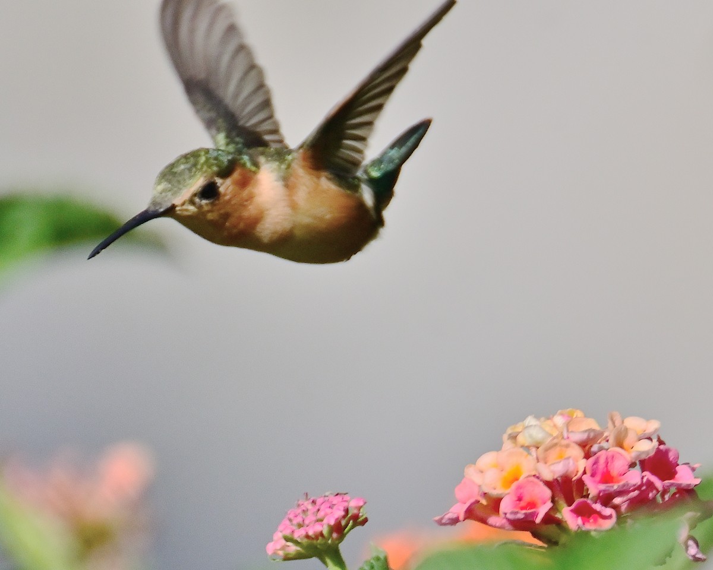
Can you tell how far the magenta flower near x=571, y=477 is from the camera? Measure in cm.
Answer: 17.0 cm.
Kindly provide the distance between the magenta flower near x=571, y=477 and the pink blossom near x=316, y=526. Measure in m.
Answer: 0.039 m.
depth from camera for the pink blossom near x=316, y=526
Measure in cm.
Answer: 18.7 cm.
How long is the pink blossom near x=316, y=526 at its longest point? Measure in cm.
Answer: 1.6 cm.
